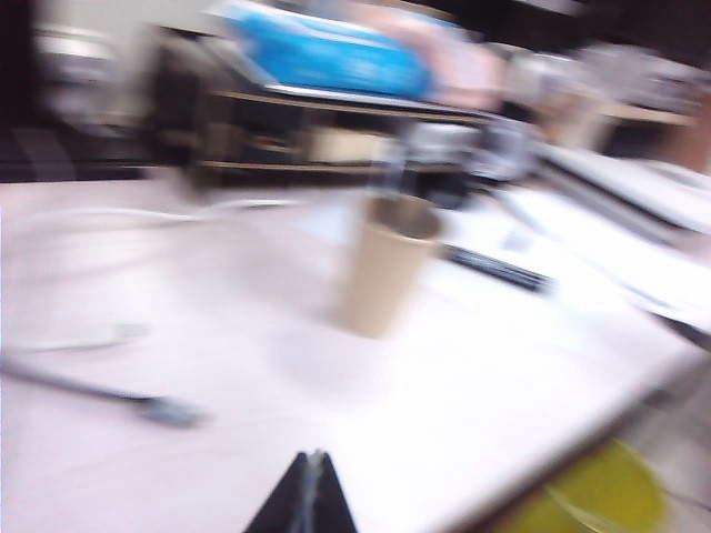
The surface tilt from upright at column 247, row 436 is 90°.
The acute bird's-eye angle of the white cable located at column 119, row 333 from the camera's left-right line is 31°.
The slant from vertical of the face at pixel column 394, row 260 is 7°.
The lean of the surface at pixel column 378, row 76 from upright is 1°.
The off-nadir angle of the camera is 60°.
